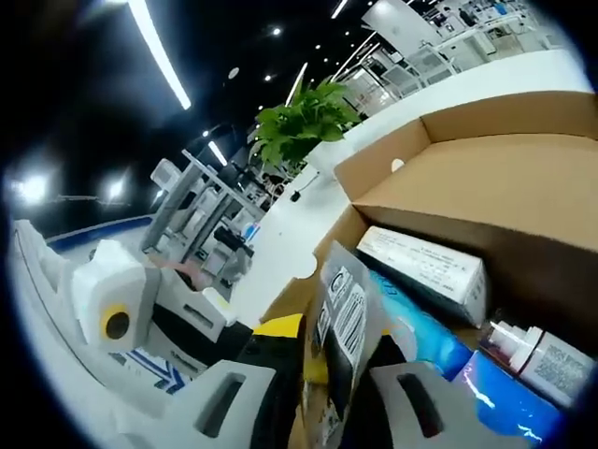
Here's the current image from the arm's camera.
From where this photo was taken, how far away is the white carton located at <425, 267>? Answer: ~10.4cm.
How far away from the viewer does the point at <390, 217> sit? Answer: ~14.1cm.
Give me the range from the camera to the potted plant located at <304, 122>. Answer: ~50.3cm.
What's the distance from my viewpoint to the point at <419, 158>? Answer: ~18.5cm.
